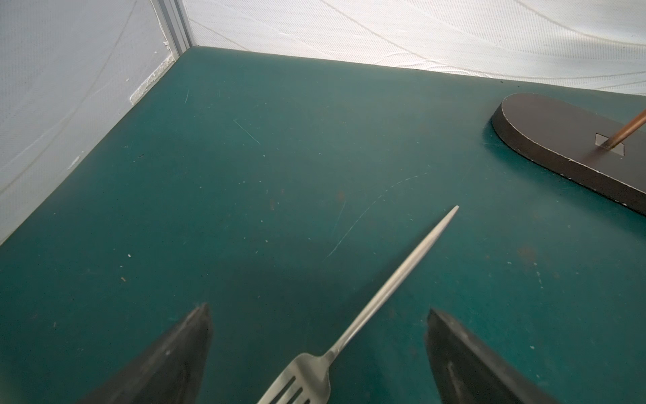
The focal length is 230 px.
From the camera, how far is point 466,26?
0.338 m

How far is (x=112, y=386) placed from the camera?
0.201 feet

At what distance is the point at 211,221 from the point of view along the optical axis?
0.190 metres

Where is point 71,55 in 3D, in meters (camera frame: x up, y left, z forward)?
(0.156, 0.295, 0.266)

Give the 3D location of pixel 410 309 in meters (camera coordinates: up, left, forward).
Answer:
(-0.073, -0.063, 0.157)

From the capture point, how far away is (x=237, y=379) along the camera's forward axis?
131 millimetres

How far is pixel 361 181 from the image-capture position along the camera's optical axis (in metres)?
0.222

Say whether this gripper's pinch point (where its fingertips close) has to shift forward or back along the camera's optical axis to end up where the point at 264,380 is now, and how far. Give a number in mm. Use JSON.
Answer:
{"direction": "forward", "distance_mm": 36}

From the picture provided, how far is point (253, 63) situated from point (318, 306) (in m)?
0.349

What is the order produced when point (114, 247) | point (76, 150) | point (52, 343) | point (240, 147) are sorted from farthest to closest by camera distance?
point (76, 150) → point (240, 147) → point (114, 247) → point (52, 343)

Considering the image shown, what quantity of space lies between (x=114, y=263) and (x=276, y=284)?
0.121 metres

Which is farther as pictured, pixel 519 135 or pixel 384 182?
pixel 519 135

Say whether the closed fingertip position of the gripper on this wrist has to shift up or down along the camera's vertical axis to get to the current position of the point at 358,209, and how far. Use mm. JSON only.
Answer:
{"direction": "up", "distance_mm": 40}

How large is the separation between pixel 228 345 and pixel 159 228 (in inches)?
4.20

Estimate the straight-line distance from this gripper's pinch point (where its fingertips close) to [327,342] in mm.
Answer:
60

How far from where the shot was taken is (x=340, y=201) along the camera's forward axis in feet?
0.680

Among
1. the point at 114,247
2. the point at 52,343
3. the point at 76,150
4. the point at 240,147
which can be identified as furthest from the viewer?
the point at 76,150

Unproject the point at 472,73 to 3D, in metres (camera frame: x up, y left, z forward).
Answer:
(0.192, -0.256, 0.378)

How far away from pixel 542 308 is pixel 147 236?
30.0 cm

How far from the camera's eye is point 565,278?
175 mm

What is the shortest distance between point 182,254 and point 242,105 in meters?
0.187

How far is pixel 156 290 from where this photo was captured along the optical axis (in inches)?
6.19

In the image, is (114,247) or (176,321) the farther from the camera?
(114,247)

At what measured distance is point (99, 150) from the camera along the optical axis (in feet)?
0.765

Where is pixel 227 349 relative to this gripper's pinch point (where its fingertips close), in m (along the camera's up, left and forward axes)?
(-0.038, 0.057, 0.044)

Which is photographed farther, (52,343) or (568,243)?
(568,243)

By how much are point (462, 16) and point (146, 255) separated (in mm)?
474
